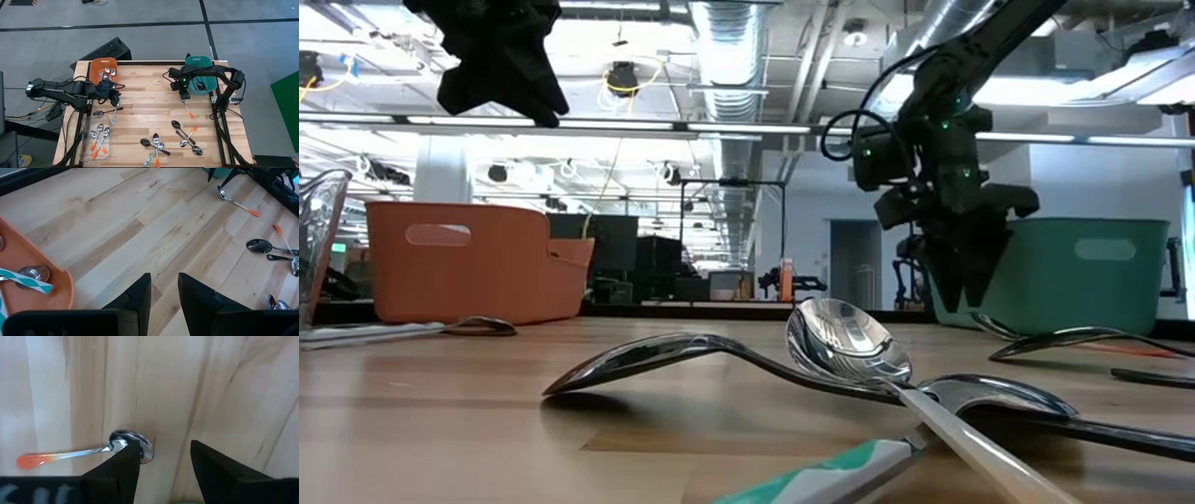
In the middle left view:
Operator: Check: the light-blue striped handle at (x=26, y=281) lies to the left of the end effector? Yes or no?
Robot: yes
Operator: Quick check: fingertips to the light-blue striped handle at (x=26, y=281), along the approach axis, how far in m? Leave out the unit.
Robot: 0.106
